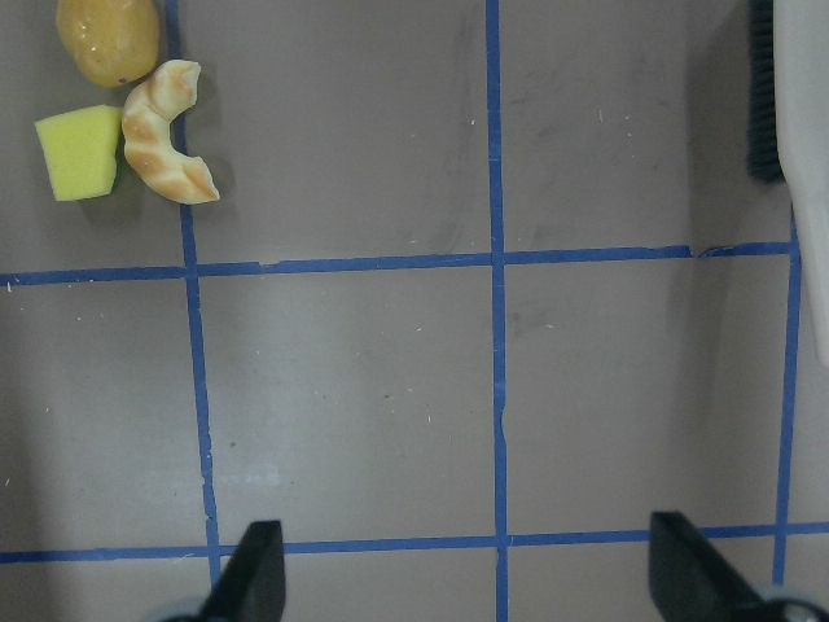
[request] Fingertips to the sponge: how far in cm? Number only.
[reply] 43
